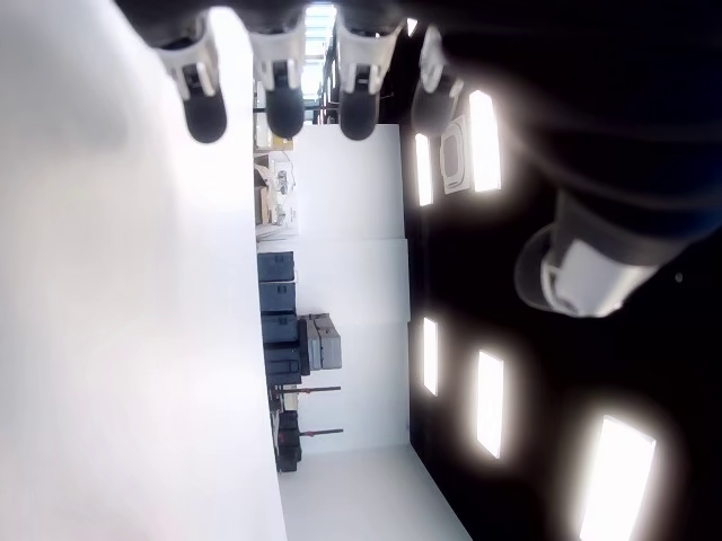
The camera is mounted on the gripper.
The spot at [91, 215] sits 4.2 inches from the camera.
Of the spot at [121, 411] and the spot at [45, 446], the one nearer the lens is the spot at [45, 446].
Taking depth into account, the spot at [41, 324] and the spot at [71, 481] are 1.5 inches apart.
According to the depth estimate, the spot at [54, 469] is 3.1 inches from the camera.
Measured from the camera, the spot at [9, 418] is 2.6 inches away.
